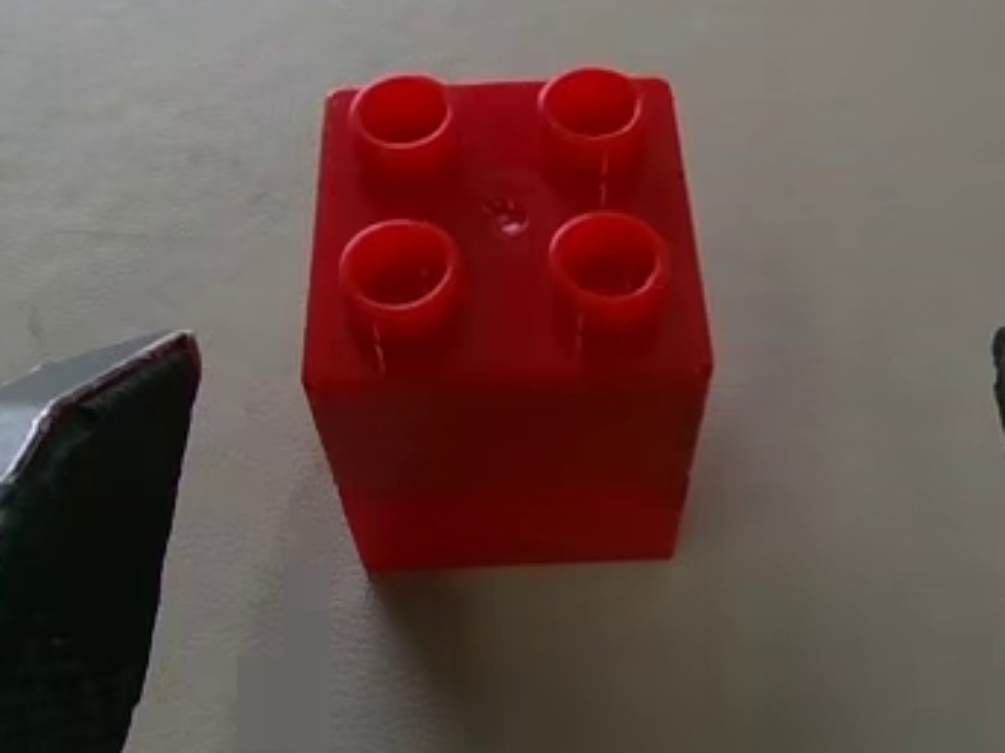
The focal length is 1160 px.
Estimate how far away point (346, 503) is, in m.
0.108
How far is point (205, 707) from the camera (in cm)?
10.9
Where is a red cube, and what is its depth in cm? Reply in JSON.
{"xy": [506, 340], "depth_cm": 9.4}
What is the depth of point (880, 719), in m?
0.103
